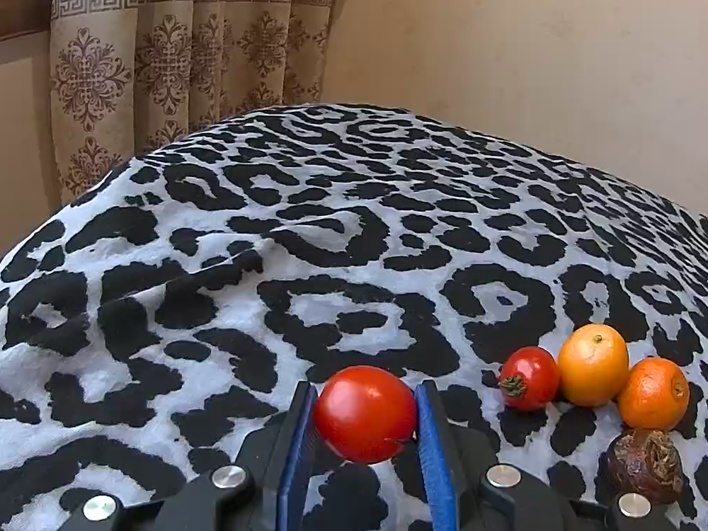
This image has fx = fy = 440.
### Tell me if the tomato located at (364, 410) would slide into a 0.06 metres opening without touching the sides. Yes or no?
yes

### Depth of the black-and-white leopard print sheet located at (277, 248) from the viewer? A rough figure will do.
The camera is 23 centimetres from the black-and-white leopard print sheet located at (277, 248).

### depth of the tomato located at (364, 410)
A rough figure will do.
About 11 centimetres.

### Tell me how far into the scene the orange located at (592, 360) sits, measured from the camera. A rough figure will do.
The camera is 18 centimetres from the orange located at (592, 360).

